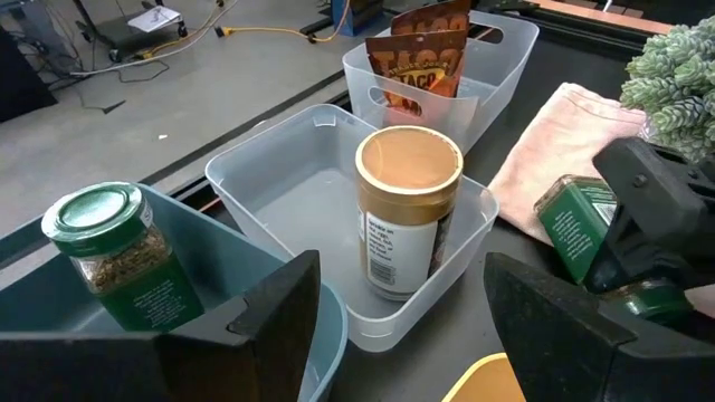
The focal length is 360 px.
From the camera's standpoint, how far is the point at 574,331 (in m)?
0.065

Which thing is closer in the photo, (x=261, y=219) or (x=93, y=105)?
(x=261, y=219)

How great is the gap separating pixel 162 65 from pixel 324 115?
2599 millimetres

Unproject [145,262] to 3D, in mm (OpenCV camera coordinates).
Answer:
(-115, 31, 193)

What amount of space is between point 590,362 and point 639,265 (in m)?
0.184

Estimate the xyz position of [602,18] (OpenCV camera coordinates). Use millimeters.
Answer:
(403, -311, 596)

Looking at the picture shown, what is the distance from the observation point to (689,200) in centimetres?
13.6

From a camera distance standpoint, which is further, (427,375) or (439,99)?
(439,99)

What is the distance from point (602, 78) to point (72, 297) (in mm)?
608

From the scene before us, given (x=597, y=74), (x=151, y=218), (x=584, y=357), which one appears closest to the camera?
(x=584, y=357)

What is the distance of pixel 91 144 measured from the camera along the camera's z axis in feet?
6.015

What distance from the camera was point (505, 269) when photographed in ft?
0.297

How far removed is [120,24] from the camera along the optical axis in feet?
8.477

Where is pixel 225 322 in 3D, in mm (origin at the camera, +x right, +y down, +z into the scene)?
(-24, 21, 64)

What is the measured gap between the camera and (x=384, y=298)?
0.262 m

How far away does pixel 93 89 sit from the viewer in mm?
2213

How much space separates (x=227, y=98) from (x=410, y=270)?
2.130m

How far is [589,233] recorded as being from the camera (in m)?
0.238

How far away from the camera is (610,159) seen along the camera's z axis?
0.539ft

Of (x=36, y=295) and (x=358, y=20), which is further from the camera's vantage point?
(x=358, y=20)

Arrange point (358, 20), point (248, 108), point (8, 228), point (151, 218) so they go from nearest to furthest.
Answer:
point (151, 218), point (8, 228), point (248, 108), point (358, 20)

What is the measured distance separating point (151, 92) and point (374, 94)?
7.557 ft

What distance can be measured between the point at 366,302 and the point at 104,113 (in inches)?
93.23
